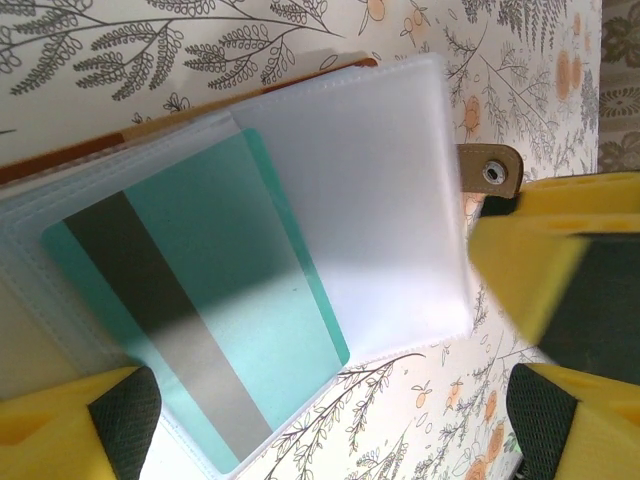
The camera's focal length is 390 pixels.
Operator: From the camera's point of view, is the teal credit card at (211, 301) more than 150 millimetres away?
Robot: No
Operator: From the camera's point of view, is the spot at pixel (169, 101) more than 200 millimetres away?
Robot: No
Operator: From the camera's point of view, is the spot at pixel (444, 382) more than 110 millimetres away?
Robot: Yes
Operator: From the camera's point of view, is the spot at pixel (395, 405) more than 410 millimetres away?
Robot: No
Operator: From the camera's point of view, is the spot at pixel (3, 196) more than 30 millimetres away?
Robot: Yes
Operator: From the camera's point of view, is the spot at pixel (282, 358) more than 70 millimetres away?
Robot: Yes
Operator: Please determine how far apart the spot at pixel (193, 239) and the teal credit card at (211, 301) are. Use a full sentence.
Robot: As the crow flies, the spot at pixel (193, 239) to the teal credit card at (211, 301) is 17 millimetres.
